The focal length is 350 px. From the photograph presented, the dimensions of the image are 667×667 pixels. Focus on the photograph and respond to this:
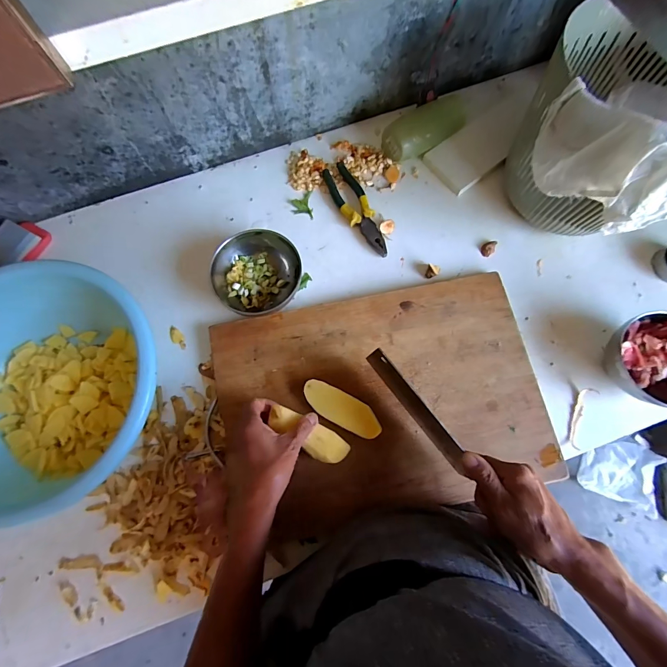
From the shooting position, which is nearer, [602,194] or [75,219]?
[602,194]

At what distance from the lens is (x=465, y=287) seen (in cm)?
57.8

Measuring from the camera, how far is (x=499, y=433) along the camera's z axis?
0.52 meters

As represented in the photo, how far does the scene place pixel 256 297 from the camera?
1.877 feet

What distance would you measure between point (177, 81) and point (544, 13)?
0.65 metres

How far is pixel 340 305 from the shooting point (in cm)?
57.4

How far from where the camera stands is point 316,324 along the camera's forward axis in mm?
564

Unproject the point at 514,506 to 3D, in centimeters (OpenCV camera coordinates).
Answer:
(18.6, 17.8, 36.0)

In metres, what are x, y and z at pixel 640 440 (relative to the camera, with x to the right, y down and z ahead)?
(1.145, 0.399, 1.302)

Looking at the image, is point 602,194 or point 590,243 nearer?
point 602,194

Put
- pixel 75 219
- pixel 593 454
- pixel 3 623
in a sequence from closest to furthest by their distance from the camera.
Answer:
pixel 3 623
pixel 75 219
pixel 593 454

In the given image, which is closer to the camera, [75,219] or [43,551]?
[43,551]

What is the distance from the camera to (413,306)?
57.0cm

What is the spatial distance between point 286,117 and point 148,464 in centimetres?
62.1

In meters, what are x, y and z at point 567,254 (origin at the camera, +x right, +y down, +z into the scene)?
(0.404, -0.137, 0.603)

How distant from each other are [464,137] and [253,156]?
0.41 metres

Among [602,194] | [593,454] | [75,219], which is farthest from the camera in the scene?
[593,454]

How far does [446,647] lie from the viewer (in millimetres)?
237

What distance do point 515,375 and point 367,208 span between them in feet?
1.21

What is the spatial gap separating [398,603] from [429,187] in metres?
0.62

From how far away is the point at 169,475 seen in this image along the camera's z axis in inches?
20.31

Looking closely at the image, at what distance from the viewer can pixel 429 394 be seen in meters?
0.53

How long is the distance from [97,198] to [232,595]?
67.0 cm
